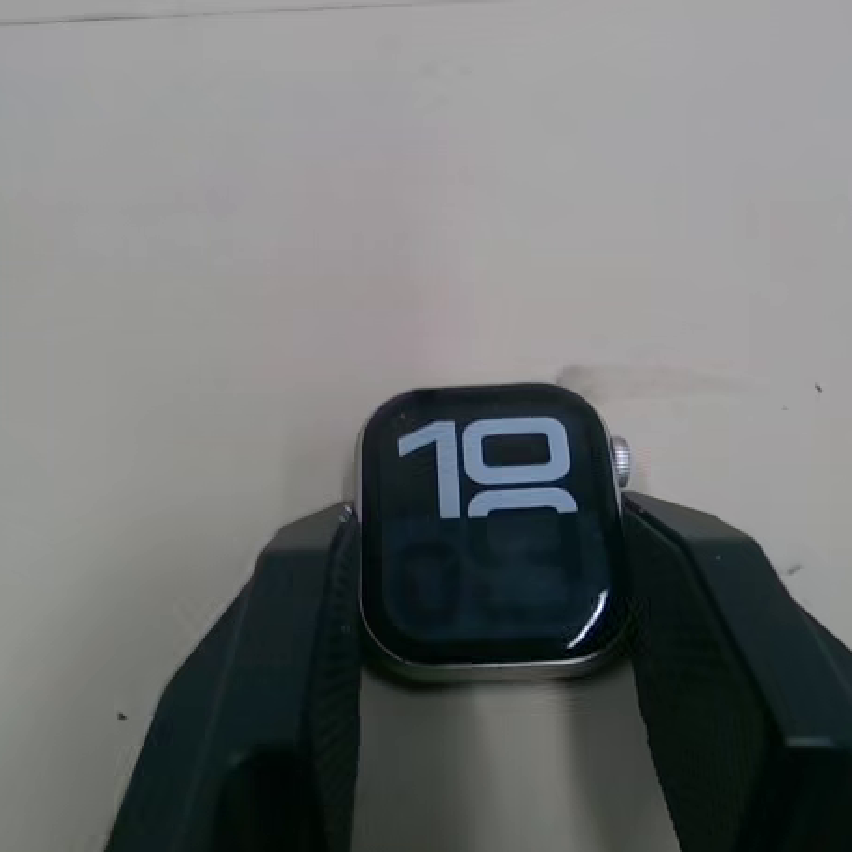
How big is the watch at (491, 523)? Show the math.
True span ≈ 3.9 cm
Edge pixels: (486, 387), (498, 680)
Span in the image = √((498 − 486)² + (680 − 387)²) = 293 px
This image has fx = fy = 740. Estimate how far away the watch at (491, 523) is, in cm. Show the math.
Distance from the camera = focal length × true span ÷ span in the image = 740 × 3.9 ÷ 293 = 9.8 cm
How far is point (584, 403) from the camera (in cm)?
10.4
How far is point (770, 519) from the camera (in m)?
0.11
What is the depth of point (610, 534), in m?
0.09
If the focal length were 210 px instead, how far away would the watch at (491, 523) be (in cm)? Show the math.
Distance from the camera = focal length × true span ÷ span in the image = 210 × 3.9 ÷ 293 = 2.8 cm
